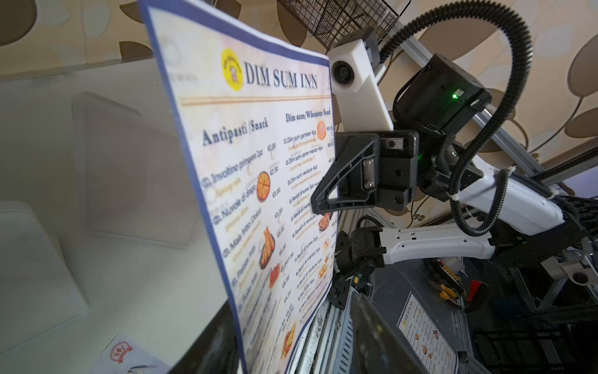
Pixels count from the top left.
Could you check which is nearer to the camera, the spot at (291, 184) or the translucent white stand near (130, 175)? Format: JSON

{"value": "spot at (291, 184)"}

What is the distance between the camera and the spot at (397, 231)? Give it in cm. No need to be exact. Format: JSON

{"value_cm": 49}

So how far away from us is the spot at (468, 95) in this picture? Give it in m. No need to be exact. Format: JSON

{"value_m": 0.22}

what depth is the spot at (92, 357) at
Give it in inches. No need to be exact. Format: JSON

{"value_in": 11}

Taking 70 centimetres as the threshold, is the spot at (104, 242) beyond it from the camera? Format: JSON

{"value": false}

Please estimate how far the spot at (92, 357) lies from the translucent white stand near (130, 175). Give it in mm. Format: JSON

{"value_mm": 228}

